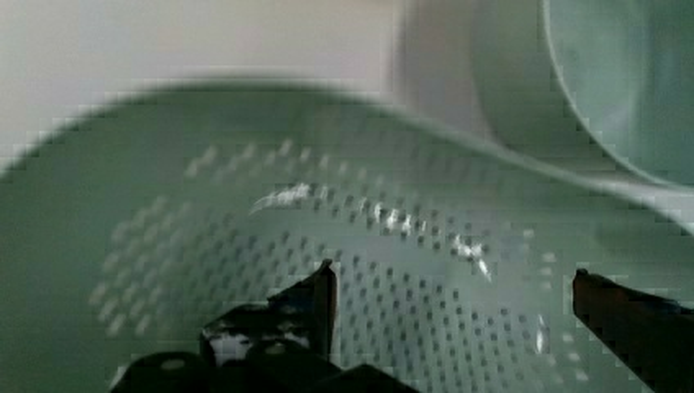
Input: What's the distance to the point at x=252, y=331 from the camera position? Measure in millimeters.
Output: Roughly 110 millimeters from the viewpoint.
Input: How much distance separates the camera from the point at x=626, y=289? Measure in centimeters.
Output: The camera is 14.6 centimeters from the point at x=626, y=289.
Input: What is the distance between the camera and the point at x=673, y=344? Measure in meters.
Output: 0.120 meters.
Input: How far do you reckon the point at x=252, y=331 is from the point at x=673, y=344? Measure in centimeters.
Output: Roughly 9.8 centimeters.
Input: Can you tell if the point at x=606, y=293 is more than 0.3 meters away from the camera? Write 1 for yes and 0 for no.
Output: 0
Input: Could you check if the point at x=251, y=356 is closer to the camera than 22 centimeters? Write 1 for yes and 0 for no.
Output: 1
